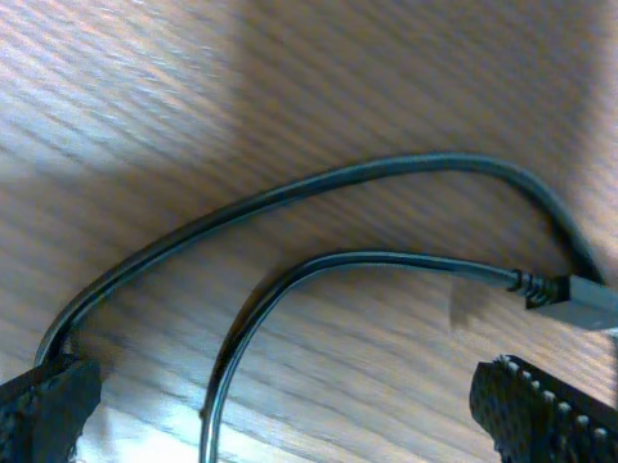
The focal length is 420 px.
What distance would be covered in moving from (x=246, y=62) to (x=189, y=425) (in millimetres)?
88

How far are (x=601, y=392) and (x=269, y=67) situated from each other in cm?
13.8

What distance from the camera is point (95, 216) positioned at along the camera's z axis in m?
0.086

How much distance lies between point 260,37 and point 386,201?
0.151 ft

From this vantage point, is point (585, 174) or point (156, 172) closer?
point (156, 172)

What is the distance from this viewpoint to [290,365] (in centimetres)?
10.6

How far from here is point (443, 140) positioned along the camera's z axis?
3.96 inches

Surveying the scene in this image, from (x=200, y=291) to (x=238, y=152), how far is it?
3.3 centimetres

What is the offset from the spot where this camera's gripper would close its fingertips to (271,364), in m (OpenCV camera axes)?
(-0.003, 0.000, 0.010)

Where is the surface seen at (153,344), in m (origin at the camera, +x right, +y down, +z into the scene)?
(-0.037, 0.027, 0.097)

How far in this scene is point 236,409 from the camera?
4.17 inches

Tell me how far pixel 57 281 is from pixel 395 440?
0.325 ft

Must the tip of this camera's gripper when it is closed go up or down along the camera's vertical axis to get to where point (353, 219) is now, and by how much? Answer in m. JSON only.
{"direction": "up", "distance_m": 0.037}

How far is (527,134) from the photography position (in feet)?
0.346

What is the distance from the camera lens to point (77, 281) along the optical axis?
0.089 metres

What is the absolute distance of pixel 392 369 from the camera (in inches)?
4.48

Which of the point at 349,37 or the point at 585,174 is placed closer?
the point at 349,37

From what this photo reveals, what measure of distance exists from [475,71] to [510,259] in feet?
0.161

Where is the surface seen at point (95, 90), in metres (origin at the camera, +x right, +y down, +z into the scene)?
(-0.042, -0.028, 0.081)

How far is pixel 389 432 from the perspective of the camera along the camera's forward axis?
0.119 metres

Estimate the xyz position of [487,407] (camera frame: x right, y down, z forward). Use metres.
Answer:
(0.042, 0.042, 0.102)

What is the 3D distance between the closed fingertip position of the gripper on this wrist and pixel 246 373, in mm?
13

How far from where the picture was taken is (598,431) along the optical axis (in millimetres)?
67

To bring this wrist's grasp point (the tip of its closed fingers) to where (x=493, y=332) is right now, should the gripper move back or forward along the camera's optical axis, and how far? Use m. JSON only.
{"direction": "forward", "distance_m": 0.023}

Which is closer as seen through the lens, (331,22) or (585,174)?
(331,22)
